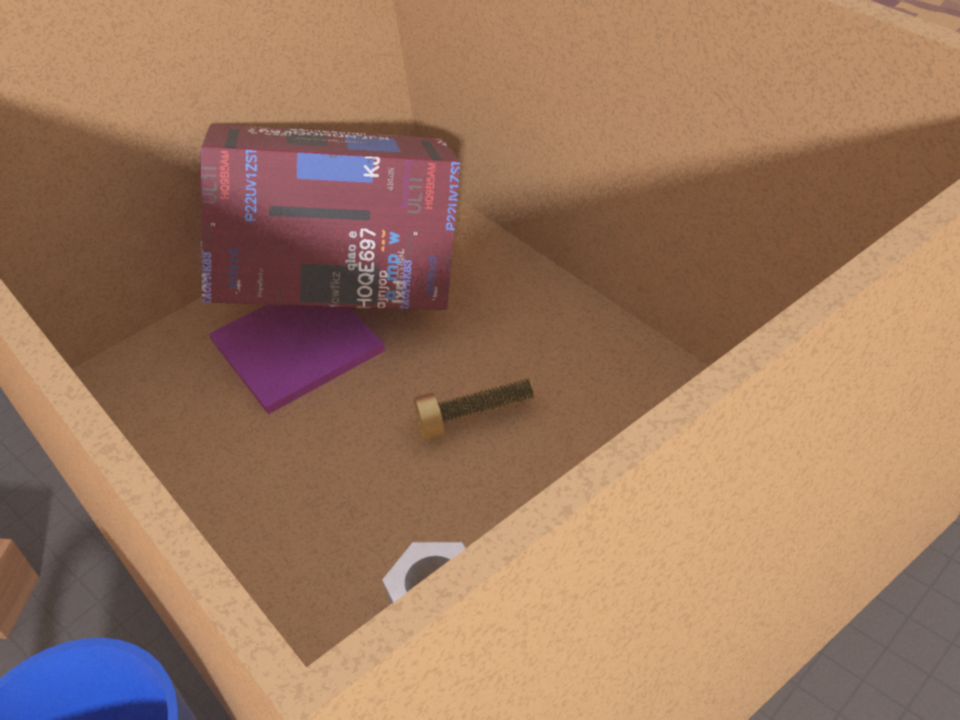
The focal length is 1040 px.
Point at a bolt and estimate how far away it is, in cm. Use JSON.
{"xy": [467, 405], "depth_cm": 52.6}
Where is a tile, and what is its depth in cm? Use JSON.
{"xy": [294, 349], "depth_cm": 58.0}
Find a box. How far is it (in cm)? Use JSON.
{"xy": [326, 218], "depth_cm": 53.5}
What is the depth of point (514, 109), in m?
0.567
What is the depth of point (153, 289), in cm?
60.4
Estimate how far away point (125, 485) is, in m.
0.245
